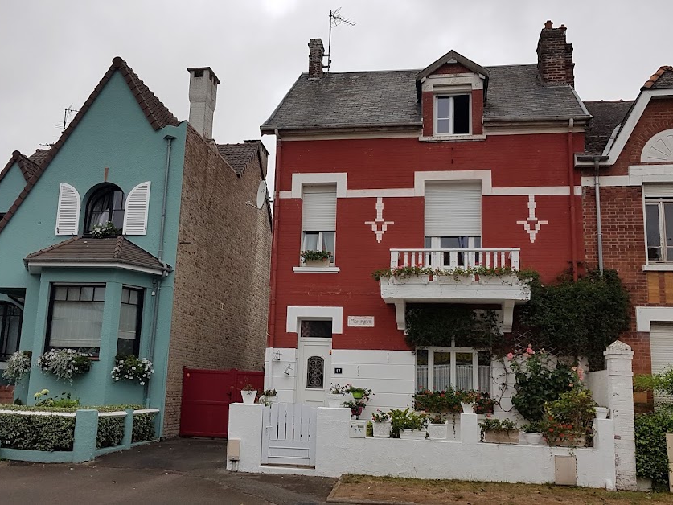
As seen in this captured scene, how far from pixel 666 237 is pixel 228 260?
40.7 feet

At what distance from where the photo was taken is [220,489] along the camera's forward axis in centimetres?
1144

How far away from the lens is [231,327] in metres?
22.4

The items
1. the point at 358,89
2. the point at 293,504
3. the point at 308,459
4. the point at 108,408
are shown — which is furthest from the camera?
the point at 358,89

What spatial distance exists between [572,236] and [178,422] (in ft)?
35.7

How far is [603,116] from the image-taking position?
60.8 feet

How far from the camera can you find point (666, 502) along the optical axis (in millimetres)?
11288

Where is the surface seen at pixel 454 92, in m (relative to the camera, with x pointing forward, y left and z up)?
(17.22, -2.90, 3.96)

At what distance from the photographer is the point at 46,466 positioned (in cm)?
1308

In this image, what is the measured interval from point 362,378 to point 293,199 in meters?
4.70

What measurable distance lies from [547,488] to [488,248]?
221 inches

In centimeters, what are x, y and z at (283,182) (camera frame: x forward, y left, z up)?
(1729, 134, 175)

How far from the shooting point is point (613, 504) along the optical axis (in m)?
10.8

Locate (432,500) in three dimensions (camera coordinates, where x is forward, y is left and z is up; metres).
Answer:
(10.72, -1.47, -3.82)

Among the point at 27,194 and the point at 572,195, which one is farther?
the point at 27,194

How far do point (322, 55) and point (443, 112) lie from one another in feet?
15.0

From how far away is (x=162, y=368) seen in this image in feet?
57.0

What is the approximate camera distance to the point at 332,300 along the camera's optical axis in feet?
54.2

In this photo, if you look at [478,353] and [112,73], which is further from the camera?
[112,73]

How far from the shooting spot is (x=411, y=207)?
16716 mm

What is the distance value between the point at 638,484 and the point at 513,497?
8.94ft

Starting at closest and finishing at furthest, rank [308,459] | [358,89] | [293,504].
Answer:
[293,504] < [308,459] < [358,89]

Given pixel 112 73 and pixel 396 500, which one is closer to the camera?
pixel 396 500
